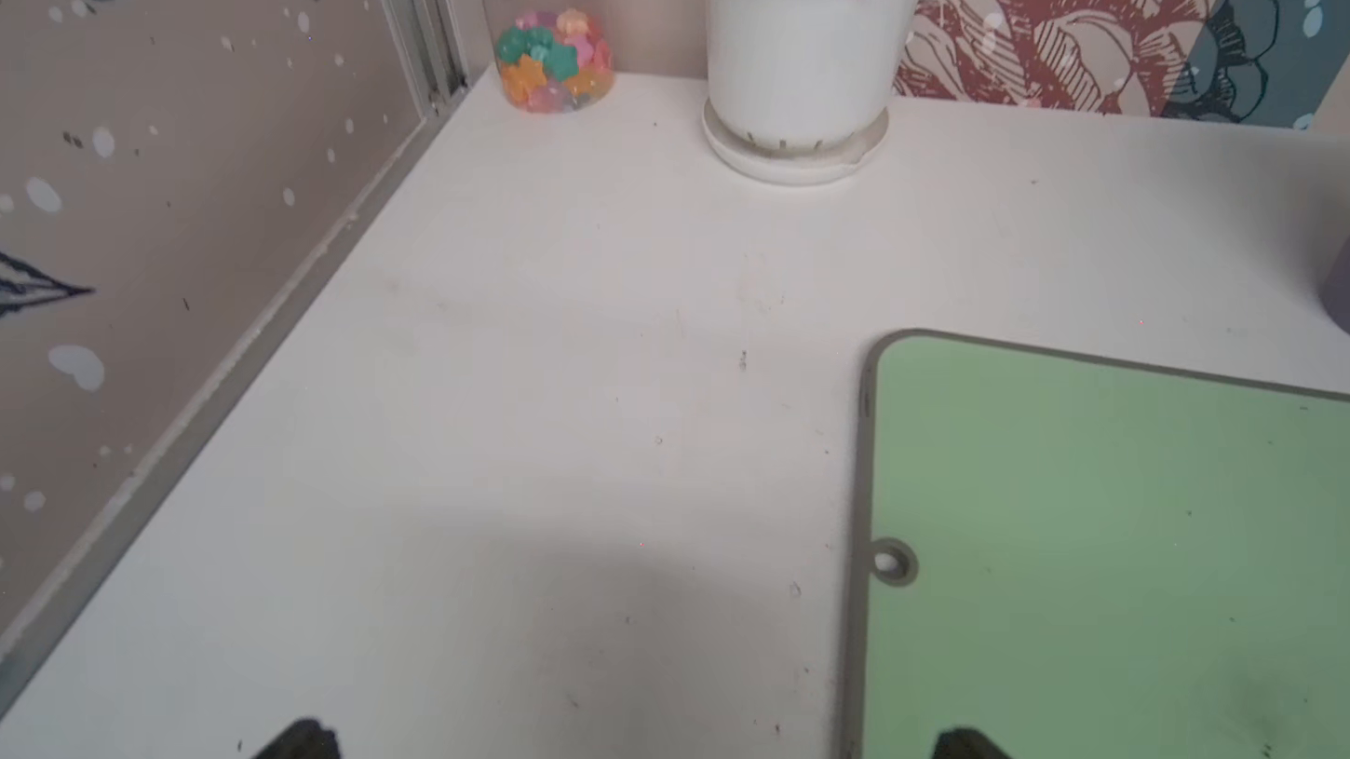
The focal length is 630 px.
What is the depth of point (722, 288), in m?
0.342
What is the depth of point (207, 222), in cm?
36.3
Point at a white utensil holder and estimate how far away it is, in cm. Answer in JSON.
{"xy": [803, 47], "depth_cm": 33.1}
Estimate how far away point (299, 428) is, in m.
0.310
